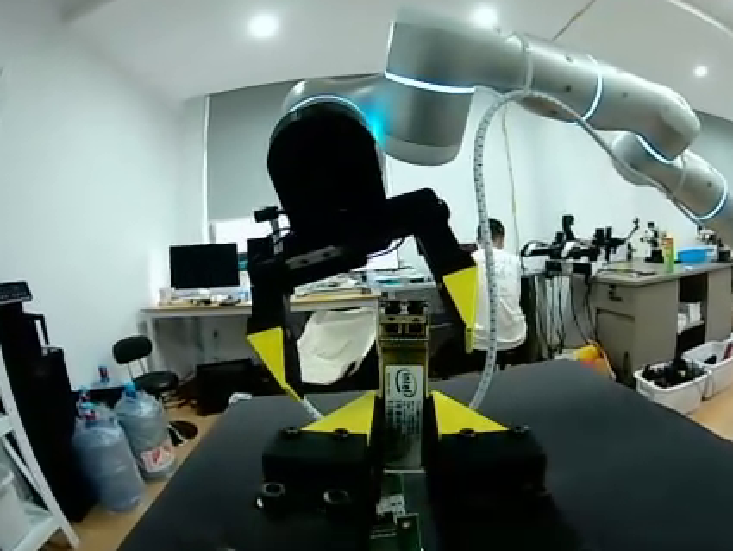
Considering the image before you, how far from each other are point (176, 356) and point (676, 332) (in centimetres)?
365.2

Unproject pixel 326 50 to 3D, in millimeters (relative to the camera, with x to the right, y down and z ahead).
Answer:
(-342, -1701, 2389)

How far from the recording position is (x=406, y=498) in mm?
341

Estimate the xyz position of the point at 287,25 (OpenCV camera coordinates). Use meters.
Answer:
(-0.574, -1.646, 1.964)

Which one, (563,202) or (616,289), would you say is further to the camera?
(563,202)

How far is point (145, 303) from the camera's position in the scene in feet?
7.848

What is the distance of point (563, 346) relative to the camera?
89.84 inches

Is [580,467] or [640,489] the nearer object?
[640,489]

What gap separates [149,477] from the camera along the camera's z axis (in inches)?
52.31

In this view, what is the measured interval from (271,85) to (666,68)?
3.773 meters

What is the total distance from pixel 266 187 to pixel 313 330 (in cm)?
148.2

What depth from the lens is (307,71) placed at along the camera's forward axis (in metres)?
2.729

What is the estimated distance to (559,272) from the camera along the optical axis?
2.200 meters

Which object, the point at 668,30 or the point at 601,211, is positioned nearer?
the point at 668,30

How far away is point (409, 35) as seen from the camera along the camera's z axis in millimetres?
287

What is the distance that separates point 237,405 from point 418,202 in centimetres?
56.5

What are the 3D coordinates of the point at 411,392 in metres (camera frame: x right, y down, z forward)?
(0.013, 0.034, 0.102)

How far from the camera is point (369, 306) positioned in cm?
223.7

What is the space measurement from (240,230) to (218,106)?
1.234m

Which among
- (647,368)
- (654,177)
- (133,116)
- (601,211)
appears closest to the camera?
(654,177)

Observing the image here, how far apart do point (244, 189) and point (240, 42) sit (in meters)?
1.311

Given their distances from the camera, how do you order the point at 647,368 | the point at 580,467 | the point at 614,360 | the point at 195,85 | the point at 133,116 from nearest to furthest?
the point at 580,467 → the point at 647,368 → the point at 614,360 → the point at 133,116 → the point at 195,85

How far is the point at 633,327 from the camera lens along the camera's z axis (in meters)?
1.535
